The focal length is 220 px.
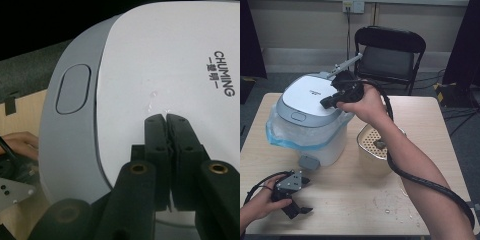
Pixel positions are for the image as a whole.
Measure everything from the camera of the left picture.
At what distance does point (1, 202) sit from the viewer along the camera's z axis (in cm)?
25.7

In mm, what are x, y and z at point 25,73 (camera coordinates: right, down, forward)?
(-584, -291, 1459)

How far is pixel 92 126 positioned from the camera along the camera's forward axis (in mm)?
129

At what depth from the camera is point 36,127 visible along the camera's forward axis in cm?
44.4

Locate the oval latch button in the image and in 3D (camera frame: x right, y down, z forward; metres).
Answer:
(72,88), at (-0.030, -0.020, 0.148)

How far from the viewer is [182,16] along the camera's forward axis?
17.0cm

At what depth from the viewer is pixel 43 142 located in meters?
0.134

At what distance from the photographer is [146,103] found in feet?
0.387

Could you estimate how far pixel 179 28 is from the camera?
0.535 ft

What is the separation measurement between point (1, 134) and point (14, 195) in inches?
8.71

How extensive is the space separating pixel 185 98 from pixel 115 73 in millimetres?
51

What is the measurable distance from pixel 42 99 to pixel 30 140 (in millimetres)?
175

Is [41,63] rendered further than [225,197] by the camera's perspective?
Yes

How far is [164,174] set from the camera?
7.7cm

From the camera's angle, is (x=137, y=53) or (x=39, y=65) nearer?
(x=137, y=53)

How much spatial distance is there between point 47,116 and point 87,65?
0.044 m

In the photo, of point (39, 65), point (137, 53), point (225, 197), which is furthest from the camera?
point (39, 65)

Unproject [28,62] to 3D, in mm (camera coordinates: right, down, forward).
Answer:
(-586, -375, 1510)
